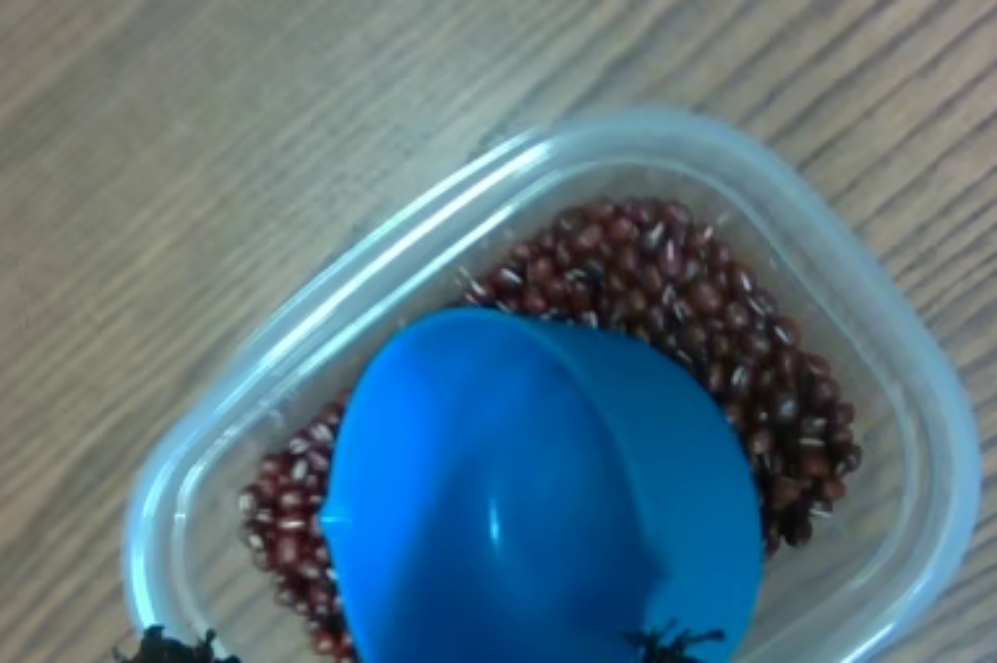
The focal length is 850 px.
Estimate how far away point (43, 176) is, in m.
0.253
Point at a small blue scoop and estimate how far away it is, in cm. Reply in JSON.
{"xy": [544, 512], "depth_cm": 18.7}
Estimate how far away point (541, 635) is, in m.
0.181
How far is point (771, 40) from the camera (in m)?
0.217
